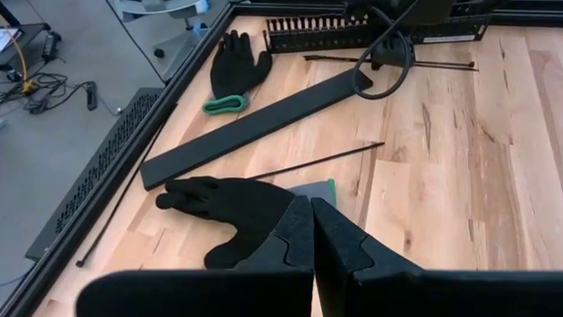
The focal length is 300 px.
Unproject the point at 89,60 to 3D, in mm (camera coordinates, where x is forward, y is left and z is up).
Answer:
(2364, 1526, 778)

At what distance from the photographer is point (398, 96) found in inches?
18.85

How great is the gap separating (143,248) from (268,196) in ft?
0.578

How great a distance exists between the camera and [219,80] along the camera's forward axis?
1.769ft

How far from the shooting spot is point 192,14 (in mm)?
1616

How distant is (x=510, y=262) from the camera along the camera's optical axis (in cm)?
31.3

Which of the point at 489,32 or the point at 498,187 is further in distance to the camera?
the point at 489,32

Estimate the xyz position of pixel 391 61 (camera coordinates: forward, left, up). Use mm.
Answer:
(475, -179, 156)

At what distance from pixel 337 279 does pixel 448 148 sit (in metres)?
0.408

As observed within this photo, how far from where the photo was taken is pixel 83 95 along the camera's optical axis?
2101 millimetres

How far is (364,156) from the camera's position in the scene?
1.381 feet

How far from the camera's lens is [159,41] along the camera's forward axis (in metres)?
2.325

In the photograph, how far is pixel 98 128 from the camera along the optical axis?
1.868 meters

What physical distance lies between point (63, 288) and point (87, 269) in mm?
32

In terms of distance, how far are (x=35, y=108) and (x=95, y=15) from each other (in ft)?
4.215

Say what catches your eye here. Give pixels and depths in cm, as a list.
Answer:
- black glove (231, 204): 37.8 cm

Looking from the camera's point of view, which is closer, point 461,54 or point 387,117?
point 387,117

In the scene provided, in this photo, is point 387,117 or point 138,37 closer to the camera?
point 387,117
